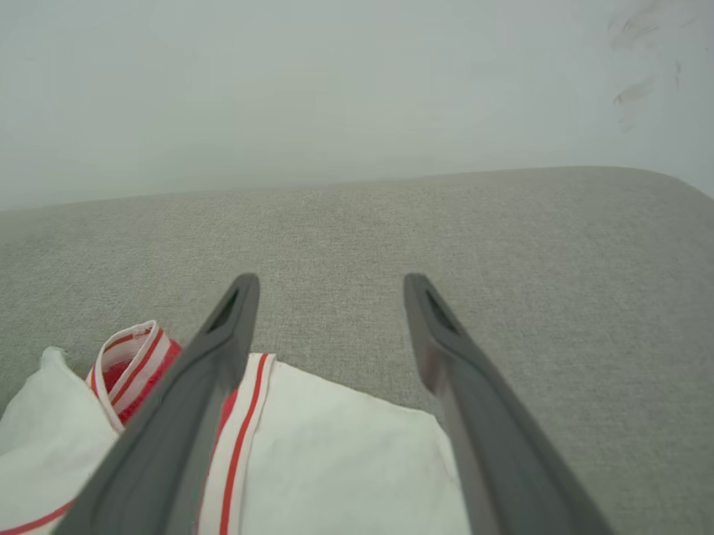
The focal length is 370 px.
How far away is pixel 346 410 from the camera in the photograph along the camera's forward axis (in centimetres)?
20.0

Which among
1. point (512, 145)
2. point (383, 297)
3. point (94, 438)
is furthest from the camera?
point (512, 145)

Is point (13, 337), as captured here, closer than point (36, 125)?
Yes

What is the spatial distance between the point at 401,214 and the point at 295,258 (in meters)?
0.112

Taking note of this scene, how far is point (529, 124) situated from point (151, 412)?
0.612m

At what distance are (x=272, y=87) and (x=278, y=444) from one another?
1.585 feet

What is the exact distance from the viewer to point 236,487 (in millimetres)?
171

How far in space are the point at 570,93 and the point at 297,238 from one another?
0.455m

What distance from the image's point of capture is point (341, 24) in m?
0.462

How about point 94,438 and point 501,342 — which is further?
point 501,342

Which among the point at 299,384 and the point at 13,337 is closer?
the point at 299,384

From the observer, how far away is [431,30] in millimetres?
468

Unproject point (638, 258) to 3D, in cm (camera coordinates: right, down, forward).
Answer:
(21.4, -0.7, 29.0)

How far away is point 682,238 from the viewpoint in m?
0.309

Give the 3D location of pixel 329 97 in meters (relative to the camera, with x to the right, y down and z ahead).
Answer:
(-0.040, -0.246, 0.520)

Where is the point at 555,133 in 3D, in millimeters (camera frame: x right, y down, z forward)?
(293, -200, 555)

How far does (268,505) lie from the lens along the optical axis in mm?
170

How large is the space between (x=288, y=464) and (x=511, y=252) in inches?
8.81

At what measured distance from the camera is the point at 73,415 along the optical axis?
0.169 meters

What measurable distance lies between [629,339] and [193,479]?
259 millimetres

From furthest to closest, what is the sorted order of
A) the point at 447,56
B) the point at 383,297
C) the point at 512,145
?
the point at 512,145
the point at 447,56
the point at 383,297

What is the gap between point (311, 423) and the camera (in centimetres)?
19.5

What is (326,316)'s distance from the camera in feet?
0.824
